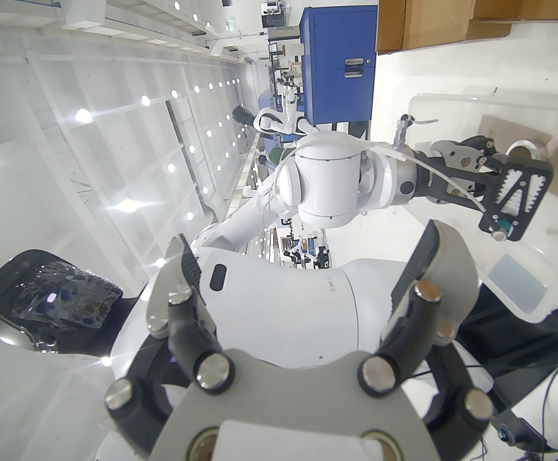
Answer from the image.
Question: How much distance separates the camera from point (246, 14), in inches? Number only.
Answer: 232.5

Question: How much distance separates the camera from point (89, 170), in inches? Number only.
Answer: 134.2

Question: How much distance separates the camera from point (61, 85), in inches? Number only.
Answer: 120.1

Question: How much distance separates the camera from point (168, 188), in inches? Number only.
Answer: 201.3

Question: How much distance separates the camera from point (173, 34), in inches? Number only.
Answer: 208.6

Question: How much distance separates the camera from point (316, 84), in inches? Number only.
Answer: 49.7

